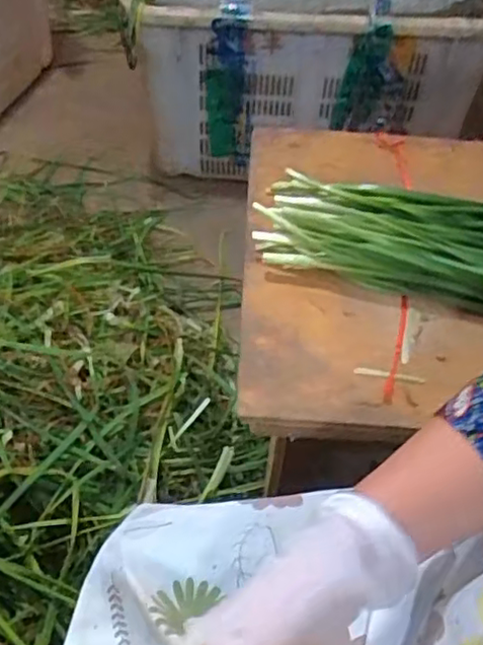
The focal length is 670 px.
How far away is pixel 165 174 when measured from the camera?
1.372 metres

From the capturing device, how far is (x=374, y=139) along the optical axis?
2.496 feet

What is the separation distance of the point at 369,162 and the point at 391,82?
50.9cm

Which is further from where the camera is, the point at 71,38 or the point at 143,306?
the point at 71,38

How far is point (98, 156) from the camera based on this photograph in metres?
1.421

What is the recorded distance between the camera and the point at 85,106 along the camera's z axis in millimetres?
1492

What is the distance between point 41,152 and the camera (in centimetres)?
140.0

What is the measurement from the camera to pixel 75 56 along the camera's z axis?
5.329 feet

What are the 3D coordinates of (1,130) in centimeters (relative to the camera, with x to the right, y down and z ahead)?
(-49.5, -39.0, 140.4)

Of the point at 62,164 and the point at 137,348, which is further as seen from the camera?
the point at 62,164

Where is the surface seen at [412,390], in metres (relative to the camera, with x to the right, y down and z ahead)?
(0.146, 0.060, 0.578)

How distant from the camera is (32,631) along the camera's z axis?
30.80 inches

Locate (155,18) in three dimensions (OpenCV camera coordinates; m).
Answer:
(-0.136, -0.466, 1.091)

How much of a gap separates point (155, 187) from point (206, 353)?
1.452 ft

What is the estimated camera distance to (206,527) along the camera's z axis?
506 millimetres

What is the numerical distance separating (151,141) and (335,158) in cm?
71.2

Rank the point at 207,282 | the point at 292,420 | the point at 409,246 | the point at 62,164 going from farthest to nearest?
the point at 62,164 > the point at 207,282 > the point at 409,246 > the point at 292,420

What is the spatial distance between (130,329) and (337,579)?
71.5 centimetres

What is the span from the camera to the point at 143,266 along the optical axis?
1209 mm

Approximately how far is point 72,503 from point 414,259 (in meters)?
0.492

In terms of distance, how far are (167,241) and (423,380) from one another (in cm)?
79.5

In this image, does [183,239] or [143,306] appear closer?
[143,306]

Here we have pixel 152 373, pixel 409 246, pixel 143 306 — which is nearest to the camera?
pixel 409 246
